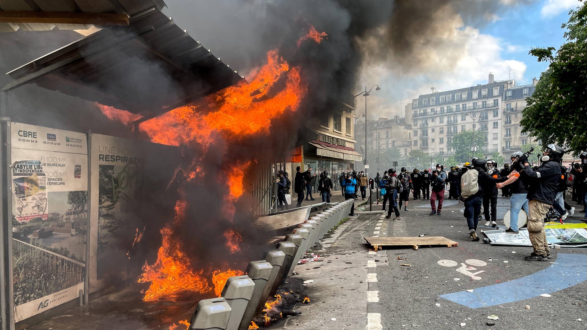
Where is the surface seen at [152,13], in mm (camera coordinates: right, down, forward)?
(-1349, -1454, 3645)

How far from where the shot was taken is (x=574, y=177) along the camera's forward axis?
50.7 ft

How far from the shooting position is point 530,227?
589 centimetres

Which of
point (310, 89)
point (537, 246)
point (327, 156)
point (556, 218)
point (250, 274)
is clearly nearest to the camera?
point (250, 274)

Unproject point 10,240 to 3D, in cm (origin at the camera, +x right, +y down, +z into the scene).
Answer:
(-255, 68, 342)

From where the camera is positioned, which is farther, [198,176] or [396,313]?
[198,176]

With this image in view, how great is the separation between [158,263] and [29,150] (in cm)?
264

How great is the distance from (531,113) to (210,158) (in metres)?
18.7

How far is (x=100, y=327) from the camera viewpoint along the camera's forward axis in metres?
3.88

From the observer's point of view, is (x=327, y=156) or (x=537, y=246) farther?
(x=327, y=156)

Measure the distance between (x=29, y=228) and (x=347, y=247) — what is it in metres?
5.54

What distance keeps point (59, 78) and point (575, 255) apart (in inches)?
306

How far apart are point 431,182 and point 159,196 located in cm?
1109

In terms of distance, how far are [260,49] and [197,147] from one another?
91.8 inches

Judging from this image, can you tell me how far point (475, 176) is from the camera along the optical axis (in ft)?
26.2

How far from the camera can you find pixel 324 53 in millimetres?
8258

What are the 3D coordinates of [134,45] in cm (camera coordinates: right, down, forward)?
(-168, -126, 403)

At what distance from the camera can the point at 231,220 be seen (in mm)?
7598

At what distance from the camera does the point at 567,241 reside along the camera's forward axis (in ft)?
22.3

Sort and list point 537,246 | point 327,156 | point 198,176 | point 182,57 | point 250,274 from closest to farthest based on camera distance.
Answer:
point 250,274 → point 182,57 → point 537,246 → point 198,176 → point 327,156

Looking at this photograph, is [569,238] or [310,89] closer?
[569,238]

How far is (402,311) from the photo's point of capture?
156 inches

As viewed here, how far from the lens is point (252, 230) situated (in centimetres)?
754
